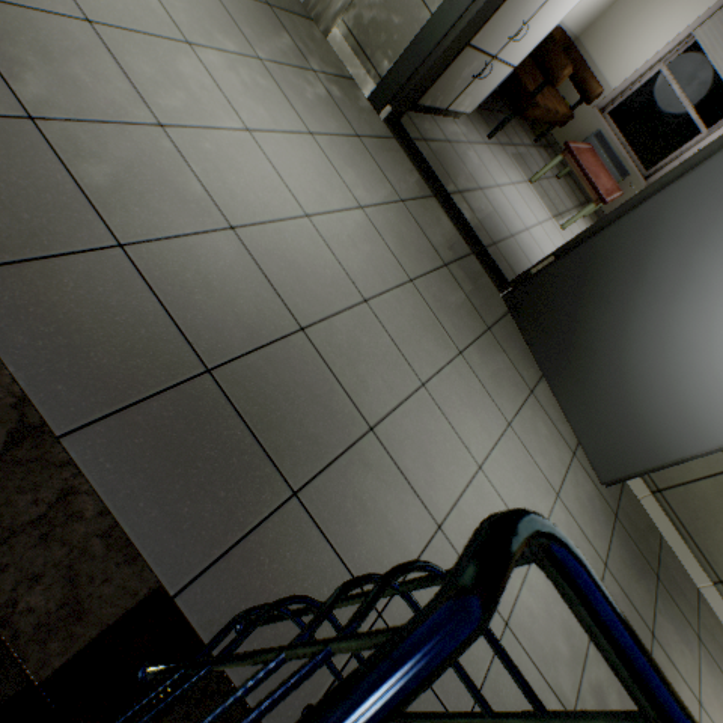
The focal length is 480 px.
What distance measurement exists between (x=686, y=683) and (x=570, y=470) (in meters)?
1.37

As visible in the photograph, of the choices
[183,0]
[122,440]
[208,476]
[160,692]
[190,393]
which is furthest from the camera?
[183,0]

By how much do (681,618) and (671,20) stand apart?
7.13 m

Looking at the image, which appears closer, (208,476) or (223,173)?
(208,476)

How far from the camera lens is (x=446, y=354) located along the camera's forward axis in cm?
266

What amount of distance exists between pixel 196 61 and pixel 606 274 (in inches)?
99.8

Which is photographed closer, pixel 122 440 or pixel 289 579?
pixel 122 440

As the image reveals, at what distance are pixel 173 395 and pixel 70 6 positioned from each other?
5.58 ft

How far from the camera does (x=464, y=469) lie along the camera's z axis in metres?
2.27

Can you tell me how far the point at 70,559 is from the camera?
3.65 feet

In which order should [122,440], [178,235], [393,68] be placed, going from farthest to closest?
1. [393,68]
2. [178,235]
3. [122,440]

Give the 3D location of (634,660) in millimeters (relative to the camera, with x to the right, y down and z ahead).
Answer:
(397, 435, 661)

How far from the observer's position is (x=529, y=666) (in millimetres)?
1908

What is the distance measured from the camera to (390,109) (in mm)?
3553

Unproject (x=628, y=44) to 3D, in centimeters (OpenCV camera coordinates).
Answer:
(358, -419, 668)

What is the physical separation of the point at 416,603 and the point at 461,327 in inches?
86.5

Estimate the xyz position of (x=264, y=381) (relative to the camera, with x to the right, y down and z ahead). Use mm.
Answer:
(-348, 81, 1744)

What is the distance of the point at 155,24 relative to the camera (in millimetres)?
2360

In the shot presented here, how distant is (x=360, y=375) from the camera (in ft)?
6.90

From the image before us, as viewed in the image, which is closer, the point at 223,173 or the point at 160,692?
the point at 160,692

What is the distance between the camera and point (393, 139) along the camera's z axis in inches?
142

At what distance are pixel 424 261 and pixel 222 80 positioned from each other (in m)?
1.41

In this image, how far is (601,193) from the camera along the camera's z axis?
17.4ft
